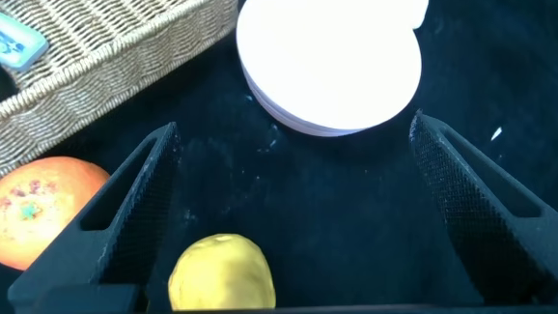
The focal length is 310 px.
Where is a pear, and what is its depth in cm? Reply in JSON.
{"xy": [220, 274], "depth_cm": 18.0}
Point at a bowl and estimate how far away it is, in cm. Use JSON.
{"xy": [329, 58], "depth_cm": 27.0}
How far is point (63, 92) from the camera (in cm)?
21.2
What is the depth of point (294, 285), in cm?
24.0
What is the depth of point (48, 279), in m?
0.06
